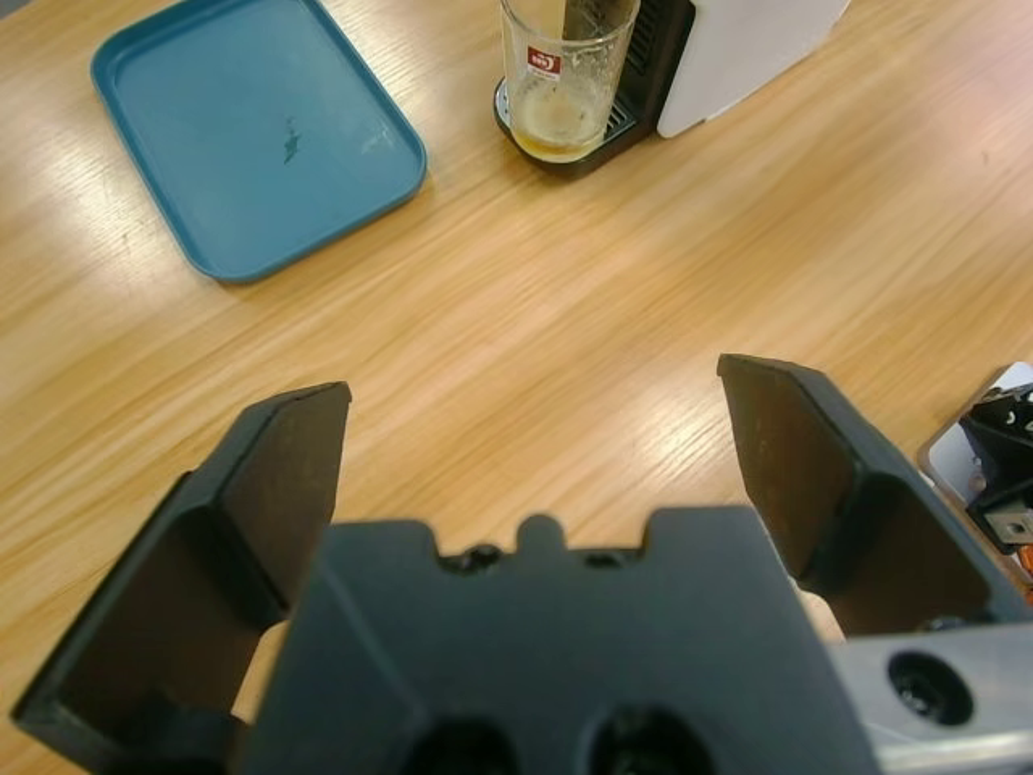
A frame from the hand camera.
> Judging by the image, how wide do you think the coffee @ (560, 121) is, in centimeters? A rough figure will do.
approximately 6 cm
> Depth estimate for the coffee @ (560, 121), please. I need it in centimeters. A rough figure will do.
approximately 28 cm
